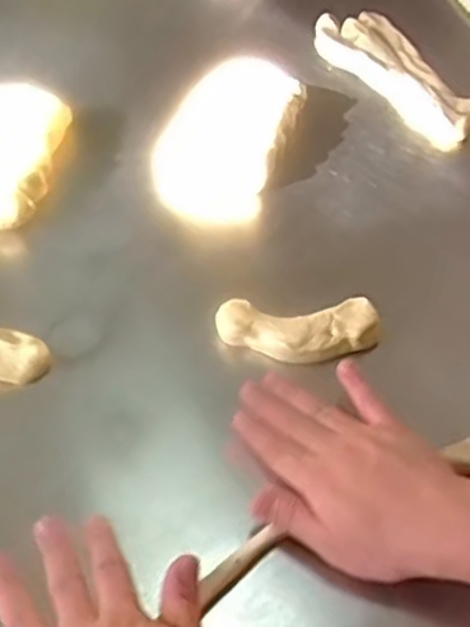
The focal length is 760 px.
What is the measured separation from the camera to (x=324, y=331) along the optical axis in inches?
24.48

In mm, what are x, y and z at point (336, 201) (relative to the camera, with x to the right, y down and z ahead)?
(102, -112, 757)

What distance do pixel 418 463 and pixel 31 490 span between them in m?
0.28

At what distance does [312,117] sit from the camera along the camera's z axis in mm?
825

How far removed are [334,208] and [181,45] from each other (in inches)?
11.74

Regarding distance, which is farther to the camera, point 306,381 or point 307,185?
point 307,185

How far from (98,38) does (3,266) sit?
12.95 inches

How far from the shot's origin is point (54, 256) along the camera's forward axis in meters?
0.72

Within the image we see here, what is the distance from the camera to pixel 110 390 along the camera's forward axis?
0.63 meters

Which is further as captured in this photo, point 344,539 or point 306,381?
point 306,381

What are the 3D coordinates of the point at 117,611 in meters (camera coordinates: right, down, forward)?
(-0.068, 0.174, 0.464)

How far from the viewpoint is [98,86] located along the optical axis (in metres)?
0.87

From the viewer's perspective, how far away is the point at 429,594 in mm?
498

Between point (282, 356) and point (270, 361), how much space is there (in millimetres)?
12

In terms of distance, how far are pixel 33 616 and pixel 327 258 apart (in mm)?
422

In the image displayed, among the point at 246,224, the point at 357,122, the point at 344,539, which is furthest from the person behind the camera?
the point at 357,122

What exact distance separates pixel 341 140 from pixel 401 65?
0.14 meters

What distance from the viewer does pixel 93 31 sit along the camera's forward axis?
2.931ft

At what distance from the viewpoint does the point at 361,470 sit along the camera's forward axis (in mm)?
510

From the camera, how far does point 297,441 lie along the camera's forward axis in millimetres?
548

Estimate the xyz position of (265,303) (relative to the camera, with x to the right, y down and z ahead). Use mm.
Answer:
(30, -10, 742)

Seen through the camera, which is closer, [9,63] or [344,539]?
[344,539]

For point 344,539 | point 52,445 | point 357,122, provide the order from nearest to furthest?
point 344,539
point 52,445
point 357,122
